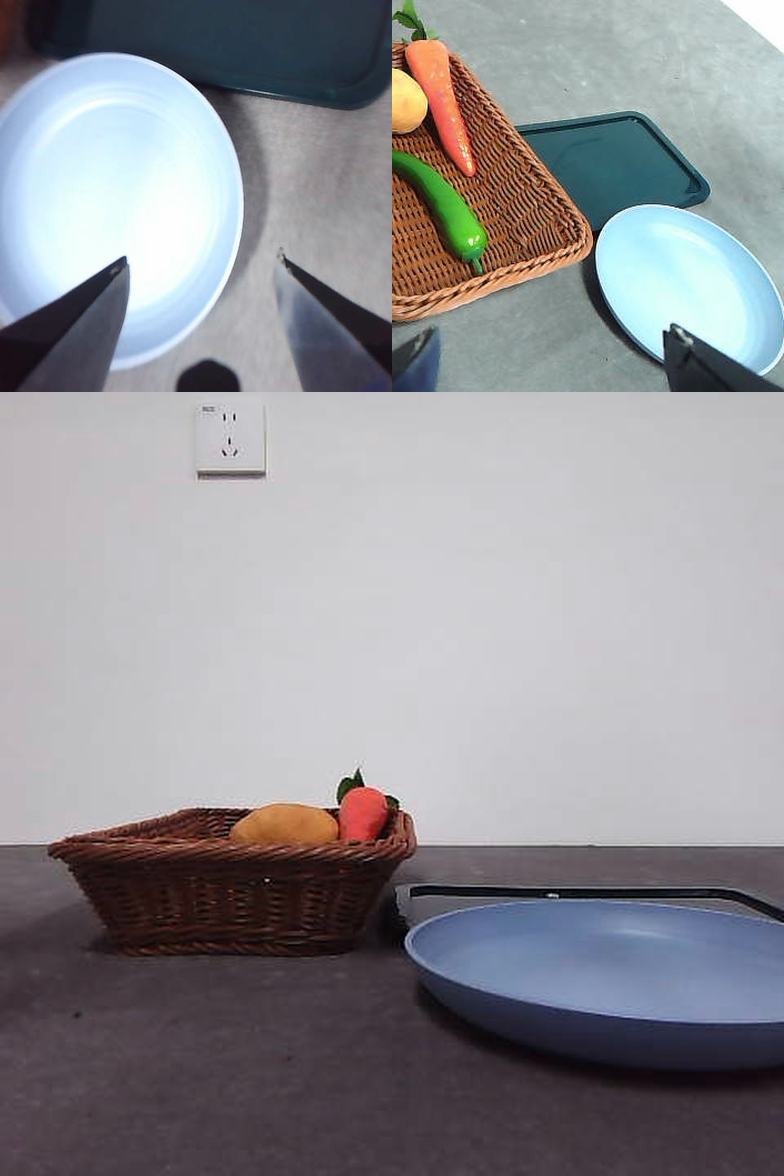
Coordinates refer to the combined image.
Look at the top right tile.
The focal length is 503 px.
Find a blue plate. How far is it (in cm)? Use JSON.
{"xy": [750, 294], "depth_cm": 52.4}
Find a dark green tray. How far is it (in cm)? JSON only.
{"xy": [612, 168], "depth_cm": 59.0}
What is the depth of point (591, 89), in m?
0.697
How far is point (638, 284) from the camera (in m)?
0.486
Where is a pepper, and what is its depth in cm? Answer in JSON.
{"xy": [424, 189], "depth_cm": 42.7}
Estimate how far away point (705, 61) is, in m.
0.880
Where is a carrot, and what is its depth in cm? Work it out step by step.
Location: (445, 99)
Edge pixels: (403, 7), (475, 161)
Apparent span = √((475 − 403)² + (161 − 7)²) = 170 px
Physical span ≈ 16.7 cm
Depth = focal length × physical span ÷ apparent span = 503 × 16.7 ÷ 170 = 49.4 cm
